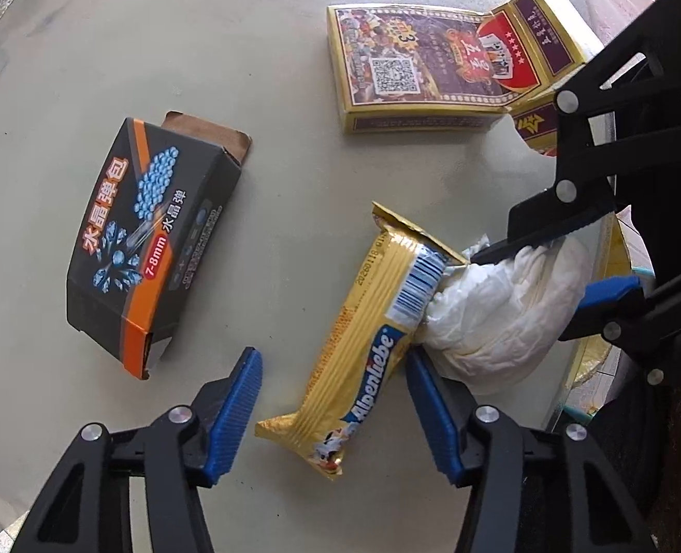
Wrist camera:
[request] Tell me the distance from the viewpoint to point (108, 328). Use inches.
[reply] around 3.9 in
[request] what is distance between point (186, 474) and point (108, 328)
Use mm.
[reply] around 69 mm
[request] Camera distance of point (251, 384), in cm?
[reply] around 11.0 cm
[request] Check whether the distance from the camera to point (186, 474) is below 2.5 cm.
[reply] no
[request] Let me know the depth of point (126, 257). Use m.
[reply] around 0.096 m
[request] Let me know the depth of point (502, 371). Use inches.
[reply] around 3.7 in
